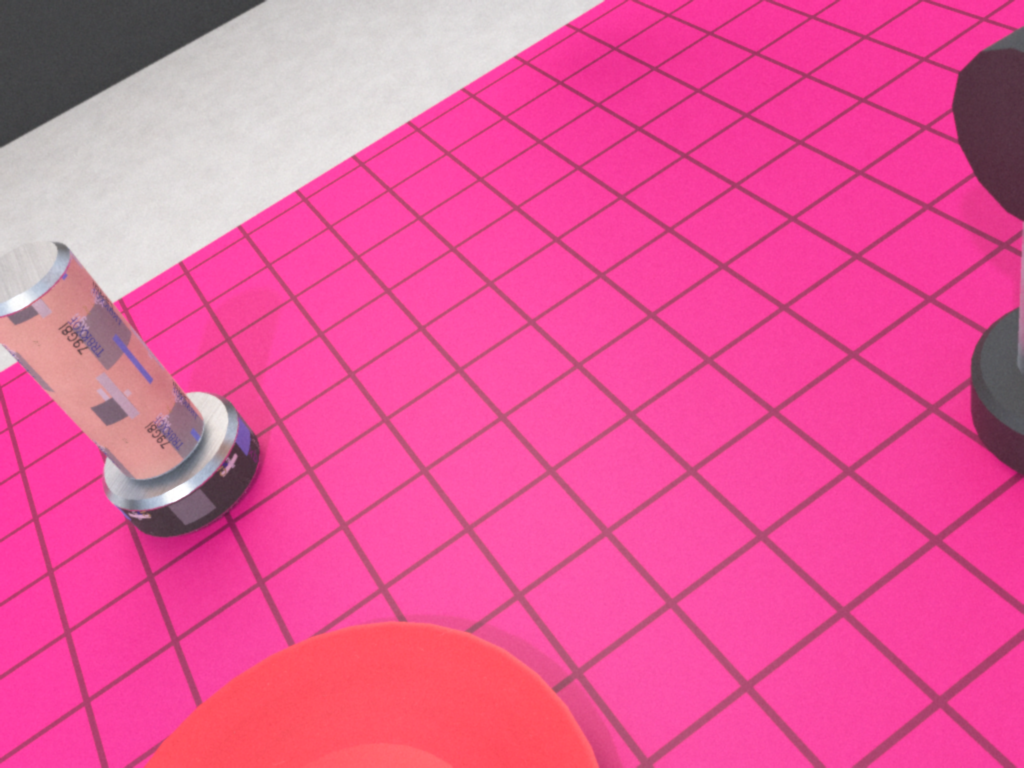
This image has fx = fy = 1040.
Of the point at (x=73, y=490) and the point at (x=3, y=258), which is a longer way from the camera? the point at (x=73, y=490)
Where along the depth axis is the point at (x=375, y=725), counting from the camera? 45.9 cm
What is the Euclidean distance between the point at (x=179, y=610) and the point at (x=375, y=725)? 15.0 cm
